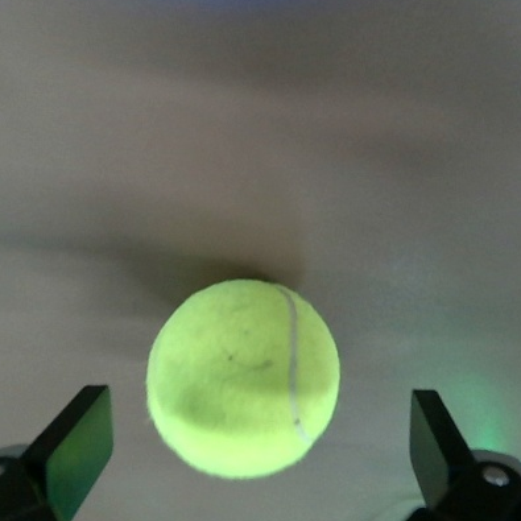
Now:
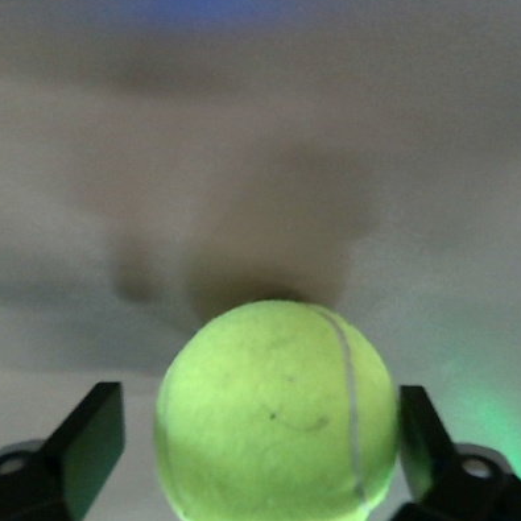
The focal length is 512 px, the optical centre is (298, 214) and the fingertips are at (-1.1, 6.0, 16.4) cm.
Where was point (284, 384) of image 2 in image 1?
[240, 335]
